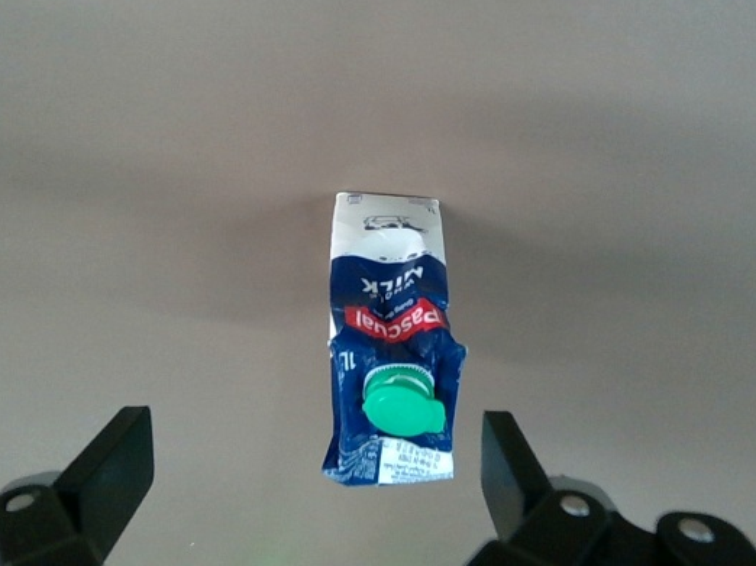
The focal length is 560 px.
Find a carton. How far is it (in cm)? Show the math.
Pixel: (390, 343)
Edges: (329, 338), (458, 342)
Apparent size = √((458 - 329)² + (342 - 338)²) = 129 px
Real size ≈ 5.6 cm
Distance from the camera = focal length · real size / apparent size = 560 · 5.6 / 129 = 24.3 cm
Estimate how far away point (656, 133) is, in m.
0.382
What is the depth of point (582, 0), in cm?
35.1
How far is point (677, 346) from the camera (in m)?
0.448
